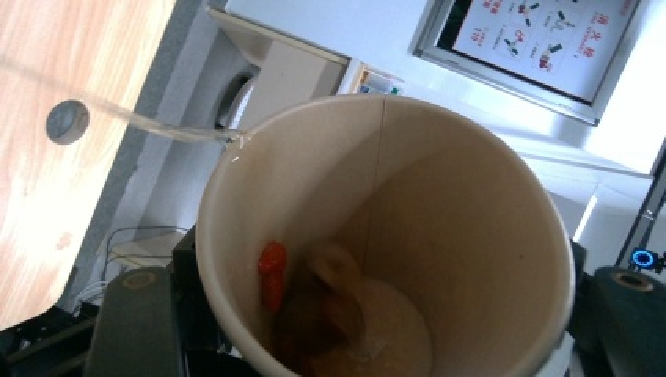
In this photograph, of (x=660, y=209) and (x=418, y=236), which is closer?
(x=418, y=236)

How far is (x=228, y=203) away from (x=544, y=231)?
7.1 cm

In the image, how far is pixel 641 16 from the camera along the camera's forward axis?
1.313m

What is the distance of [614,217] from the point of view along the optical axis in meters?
1.838

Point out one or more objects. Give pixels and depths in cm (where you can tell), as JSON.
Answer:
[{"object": "thin clear stream", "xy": [142, 121]}, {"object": "paper cup", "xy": [409, 236], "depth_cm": 13.1}, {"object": "small grey disc", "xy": [66, 120], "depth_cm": 35.4}]

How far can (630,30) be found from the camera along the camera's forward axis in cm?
128.5

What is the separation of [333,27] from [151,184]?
3.562ft

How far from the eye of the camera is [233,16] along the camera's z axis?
4.827ft

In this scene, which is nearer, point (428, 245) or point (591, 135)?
point (428, 245)

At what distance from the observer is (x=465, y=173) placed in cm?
9.6

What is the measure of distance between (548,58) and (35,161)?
5.194ft

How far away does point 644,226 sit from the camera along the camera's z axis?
4.472ft

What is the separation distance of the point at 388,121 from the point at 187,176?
1.941m

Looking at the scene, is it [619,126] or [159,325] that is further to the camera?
[619,126]

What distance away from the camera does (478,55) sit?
1349 millimetres

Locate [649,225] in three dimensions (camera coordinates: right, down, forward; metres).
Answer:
(1.274, 0.148, 1.360)

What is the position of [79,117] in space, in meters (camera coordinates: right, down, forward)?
(-0.273, -0.077, 0.366)

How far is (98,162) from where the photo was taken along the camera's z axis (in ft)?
1.372
